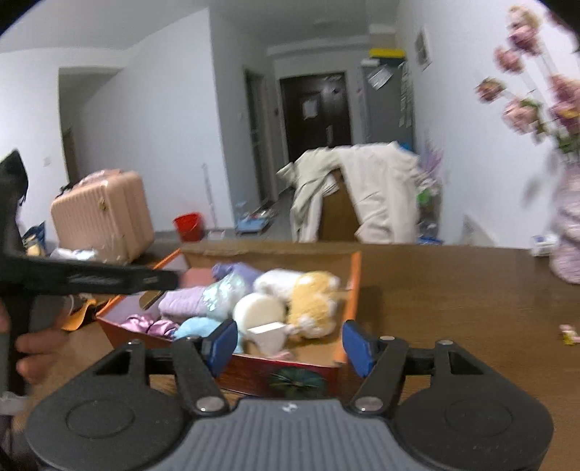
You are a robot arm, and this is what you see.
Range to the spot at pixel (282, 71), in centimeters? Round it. 388 cm.
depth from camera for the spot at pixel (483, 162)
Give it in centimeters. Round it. 95 cm.
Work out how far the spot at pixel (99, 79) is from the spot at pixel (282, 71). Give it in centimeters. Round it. 306 cm.
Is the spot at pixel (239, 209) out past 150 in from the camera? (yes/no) No.
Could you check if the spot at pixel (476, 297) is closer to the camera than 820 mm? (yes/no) Yes.
